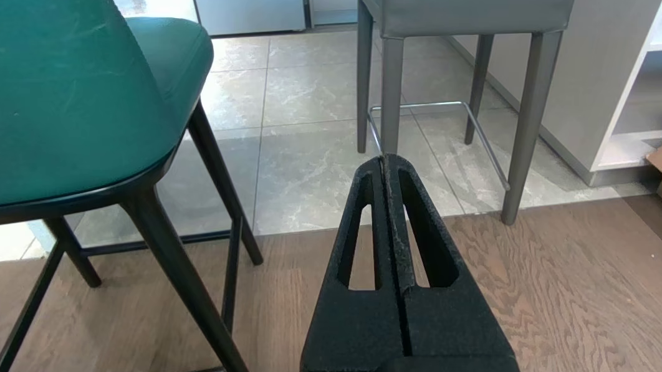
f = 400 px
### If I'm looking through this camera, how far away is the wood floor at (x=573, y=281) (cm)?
Maybe 97.4 cm.

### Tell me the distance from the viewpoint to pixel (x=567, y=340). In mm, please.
Roughly 857 mm from the viewpoint.

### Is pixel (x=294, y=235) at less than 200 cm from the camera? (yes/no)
yes

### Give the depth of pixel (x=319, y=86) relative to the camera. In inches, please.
Depth: 76.4 in.

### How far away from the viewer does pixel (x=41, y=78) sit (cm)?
Depth: 33.5 cm.

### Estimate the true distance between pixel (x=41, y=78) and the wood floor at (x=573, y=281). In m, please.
Roughly 1.108 m in a straight line.

